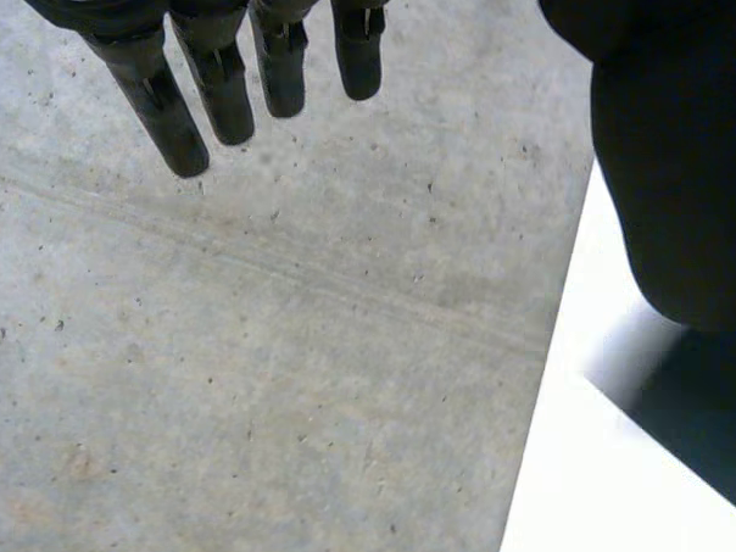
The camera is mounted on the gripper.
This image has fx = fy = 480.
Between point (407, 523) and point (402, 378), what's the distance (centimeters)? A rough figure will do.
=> 14 cm
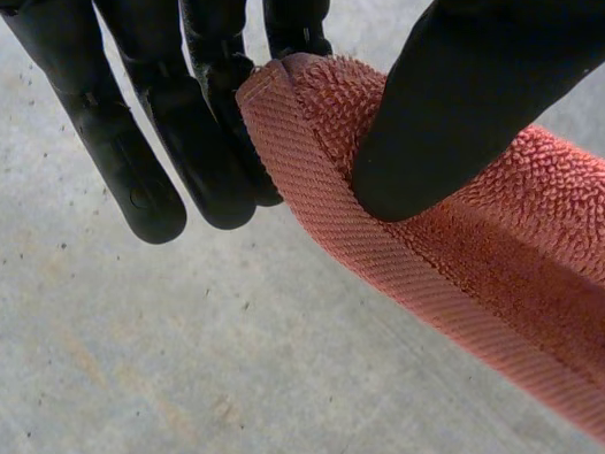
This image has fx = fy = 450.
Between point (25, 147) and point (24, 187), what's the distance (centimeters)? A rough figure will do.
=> 7 cm
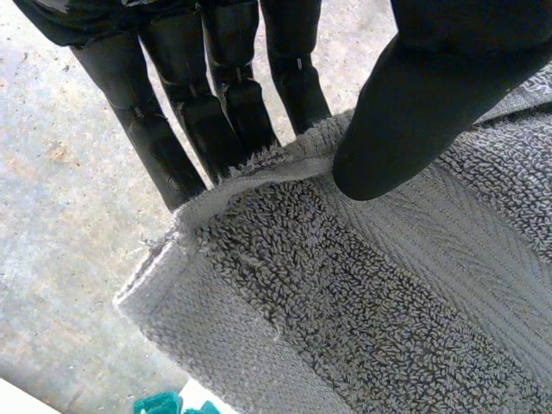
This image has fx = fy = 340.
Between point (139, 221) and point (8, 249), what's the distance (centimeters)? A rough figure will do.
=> 20 cm
